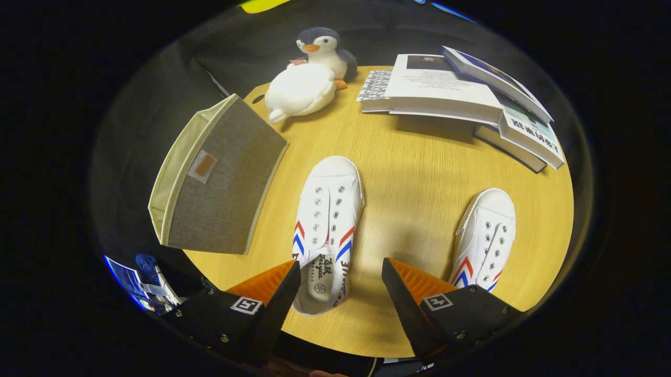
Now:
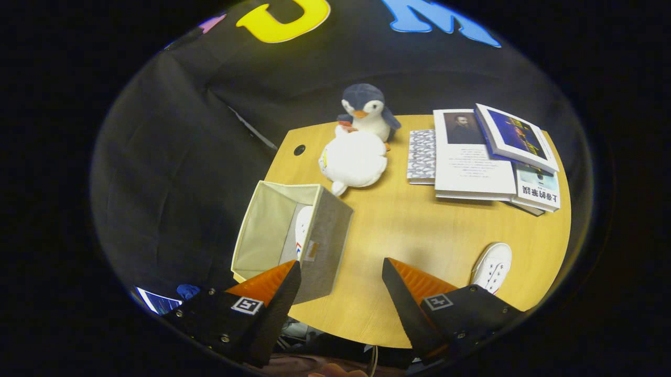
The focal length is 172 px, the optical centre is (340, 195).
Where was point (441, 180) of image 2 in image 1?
[394, 90]
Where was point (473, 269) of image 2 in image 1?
[457, 229]
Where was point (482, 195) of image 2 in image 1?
[453, 108]
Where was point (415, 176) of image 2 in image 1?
[367, 98]
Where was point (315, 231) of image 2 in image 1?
[212, 141]
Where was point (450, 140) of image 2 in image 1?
[409, 66]
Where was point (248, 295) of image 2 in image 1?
on the gripper
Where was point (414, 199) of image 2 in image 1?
[366, 128]
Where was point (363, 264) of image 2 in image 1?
[289, 207]
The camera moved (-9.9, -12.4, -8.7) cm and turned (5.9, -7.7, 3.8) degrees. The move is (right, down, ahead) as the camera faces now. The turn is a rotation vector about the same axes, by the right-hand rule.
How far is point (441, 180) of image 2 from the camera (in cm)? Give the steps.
Match in image 1: (394, 90)
Lens distortion: too large to triangulate
Estimated depth ≈ 28.3 cm
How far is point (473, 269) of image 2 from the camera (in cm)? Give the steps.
Match in image 1: (457, 229)
Lens distortion: too large to triangulate
Estimated depth ≈ 24.6 cm
